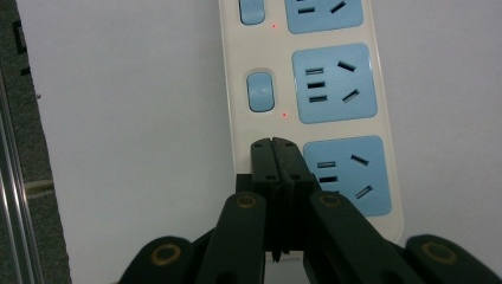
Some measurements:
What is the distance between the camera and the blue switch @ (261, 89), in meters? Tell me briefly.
Seen from the camera, the blue switch @ (261, 89) lies at a depth of 0.12 m.
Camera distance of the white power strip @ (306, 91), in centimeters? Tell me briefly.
The white power strip @ (306, 91) has a depth from the camera of 12 cm.
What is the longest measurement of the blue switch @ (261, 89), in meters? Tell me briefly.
At its longest, the blue switch @ (261, 89) measures roughly 0.02 m.
